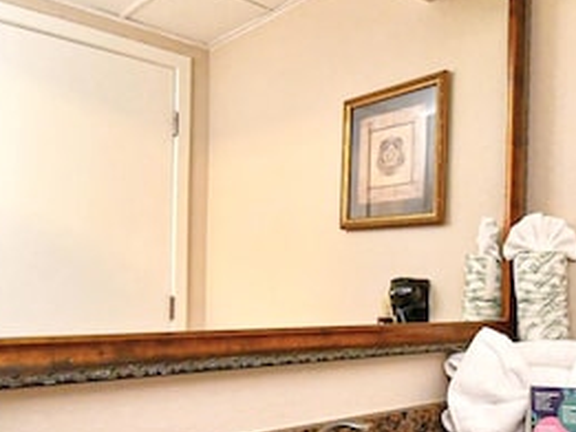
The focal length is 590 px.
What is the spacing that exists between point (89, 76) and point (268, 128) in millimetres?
298

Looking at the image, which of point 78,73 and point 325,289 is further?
point 325,289

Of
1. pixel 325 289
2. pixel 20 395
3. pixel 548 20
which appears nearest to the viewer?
pixel 20 395

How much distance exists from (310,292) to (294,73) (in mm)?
388

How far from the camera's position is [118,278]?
2.69ft

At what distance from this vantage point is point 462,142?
1.23m

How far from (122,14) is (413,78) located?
59 cm

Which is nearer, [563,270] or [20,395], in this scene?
[20,395]

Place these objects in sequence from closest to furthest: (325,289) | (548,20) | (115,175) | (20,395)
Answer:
(20,395) → (115,175) → (325,289) → (548,20)

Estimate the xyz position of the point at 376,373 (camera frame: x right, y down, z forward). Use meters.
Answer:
(0.16, 0.29, 1.02)

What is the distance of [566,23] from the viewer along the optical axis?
4.09 ft

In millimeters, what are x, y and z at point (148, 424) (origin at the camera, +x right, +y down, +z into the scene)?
(-180, 279, 776)

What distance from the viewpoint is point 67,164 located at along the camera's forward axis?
2.66 feet

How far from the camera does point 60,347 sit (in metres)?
0.72

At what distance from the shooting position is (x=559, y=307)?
3.67 feet

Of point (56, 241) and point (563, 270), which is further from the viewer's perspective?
point (563, 270)

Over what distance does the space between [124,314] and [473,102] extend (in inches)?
33.2

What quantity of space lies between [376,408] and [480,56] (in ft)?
2.54

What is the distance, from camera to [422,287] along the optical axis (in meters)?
1.15

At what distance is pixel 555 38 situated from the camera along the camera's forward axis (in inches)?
49.7

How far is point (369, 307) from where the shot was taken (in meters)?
1.07

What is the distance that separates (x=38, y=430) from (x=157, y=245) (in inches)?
11.1

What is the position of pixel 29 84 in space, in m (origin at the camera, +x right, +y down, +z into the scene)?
(-0.31, -0.16, 0.79)
